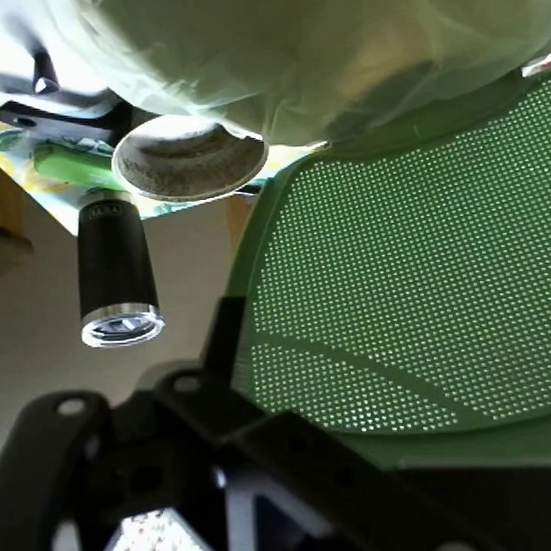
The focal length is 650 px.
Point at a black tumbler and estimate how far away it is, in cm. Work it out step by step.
Position in the image: (121, 320)
Edges: (78, 270), (150, 265)
Apparent size = √((150 − 78)² + (270 − 265)²) = 72 px
Physical size ≈ 7.9 cm
Depth = focal length × physical size ÷ apparent size = 650 × 7.9 ÷ 72 = 71.3 cm
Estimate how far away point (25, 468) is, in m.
0.093
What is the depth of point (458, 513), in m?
0.085
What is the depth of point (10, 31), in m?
0.510
